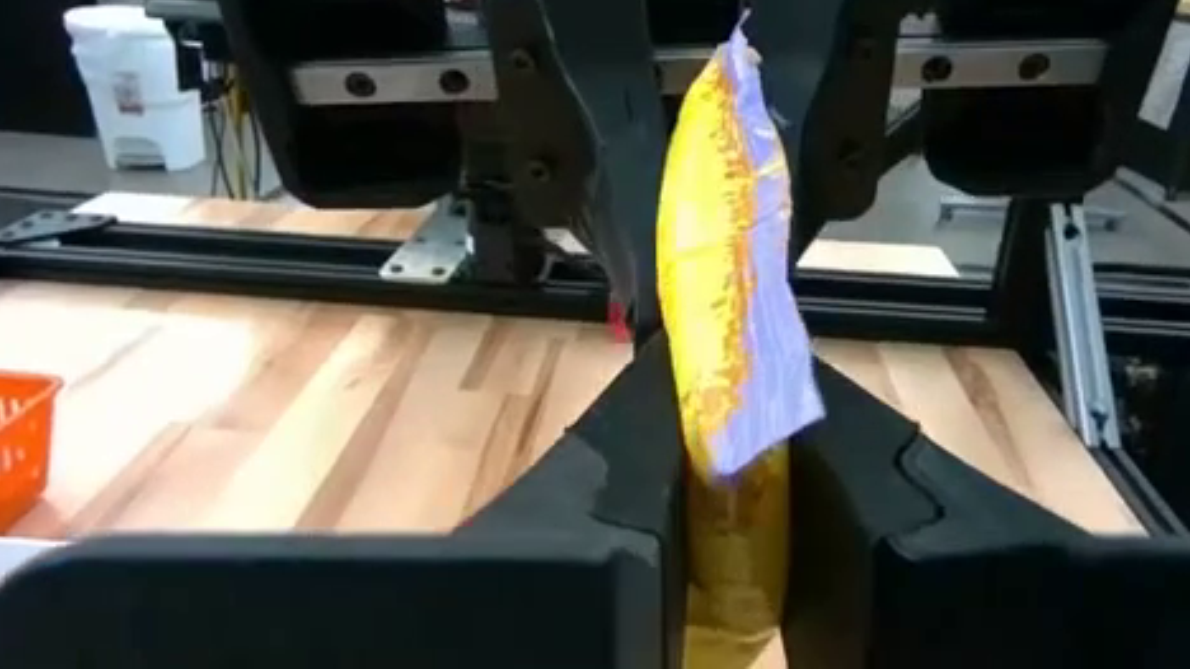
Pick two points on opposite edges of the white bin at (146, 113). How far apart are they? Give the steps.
Physical size ≈ 66.3 cm
Edges: (113, 6), (165, 168)
Size in pixels = √((165 − 113)² + (168 − 6)²) = 170 px
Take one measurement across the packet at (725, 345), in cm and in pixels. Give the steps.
Physical size ≈ 1.3 cm
Edges: (673, 349), (808, 339)
Size in pixels = √((808 − 673)² + (349 − 339)²) = 135 px
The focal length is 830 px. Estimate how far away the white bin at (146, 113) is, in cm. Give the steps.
Depth = focal length × physical size ÷ size in pixels = 830 × 66.3 ÷ 170 = 323.7 cm
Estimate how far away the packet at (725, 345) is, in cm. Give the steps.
Depth = focal length × physical size ÷ size in pixels = 830 × 1.3 ÷ 135 = 8.0 cm
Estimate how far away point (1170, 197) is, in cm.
325.6
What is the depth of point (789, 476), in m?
0.075
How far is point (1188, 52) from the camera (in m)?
3.154
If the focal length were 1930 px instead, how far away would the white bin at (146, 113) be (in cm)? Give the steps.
Depth = focal length × physical size ÷ size in pixels = 1930 × 66.3 ÷ 170 = 752.7 cm
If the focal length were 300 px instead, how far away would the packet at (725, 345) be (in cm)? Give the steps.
Depth = focal length × physical size ÷ size in pixels = 300 × 1.3 ÷ 135 = 2.9 cm
